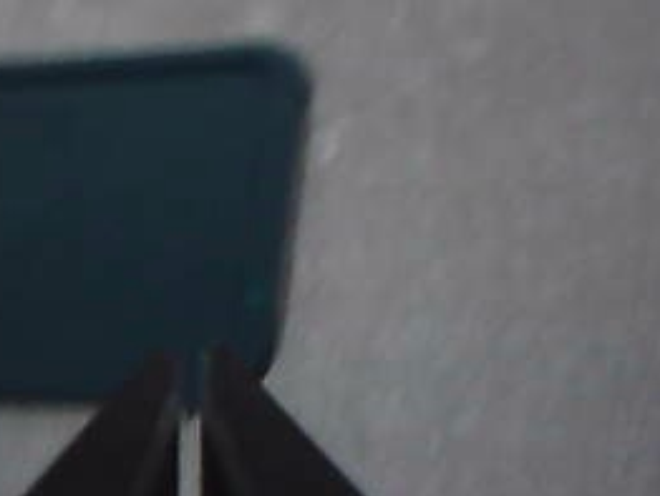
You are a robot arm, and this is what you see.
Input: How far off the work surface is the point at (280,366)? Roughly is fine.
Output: 0 centimetres.
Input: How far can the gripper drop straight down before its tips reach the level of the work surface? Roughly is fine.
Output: 23 centimetres.
